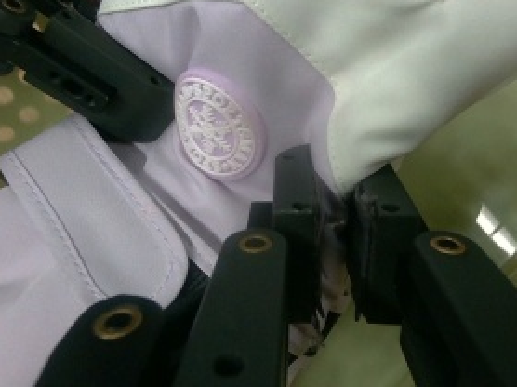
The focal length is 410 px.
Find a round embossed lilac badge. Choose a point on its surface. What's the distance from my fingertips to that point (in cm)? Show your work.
Where the fingertips would meet: pixel (319, 194), depth: about 11.2 cm
Round embossed lilac badge: pixel (220, 131), depth: about 9.1 cm
Ahead = object depth - fingertip depth = 9.1 - 11.2 = -2.1 cm
Right of the fingertips: about -2.4 cm
Down from the fingertips: about -1.6 cm
Straight-line distance = sqrt(ahead^2 + right^2 + down^2) = sqrt((-2.1)^2 + (-2.4)^2 + (-1.6)^2) = 3.6 cm
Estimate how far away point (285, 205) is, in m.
0.076
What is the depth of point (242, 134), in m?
0.091
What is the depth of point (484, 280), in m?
0.062
